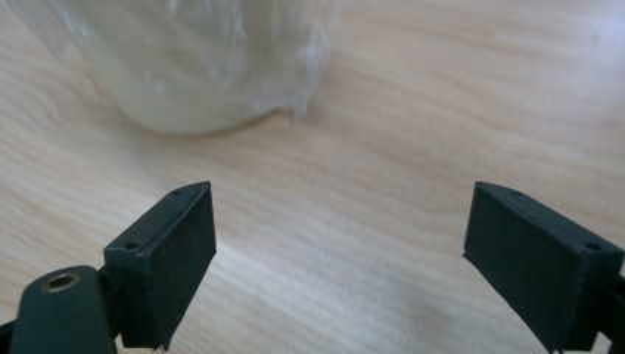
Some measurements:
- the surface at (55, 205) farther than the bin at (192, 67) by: 27 mm
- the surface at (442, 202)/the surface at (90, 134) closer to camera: the surface at (442, 202)
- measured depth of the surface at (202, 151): 176 mm
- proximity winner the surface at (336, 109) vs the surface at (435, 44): the surface at (336, 109)
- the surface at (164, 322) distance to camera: 67 mm
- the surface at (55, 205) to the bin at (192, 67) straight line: 104 mm
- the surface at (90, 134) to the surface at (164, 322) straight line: 167 mm
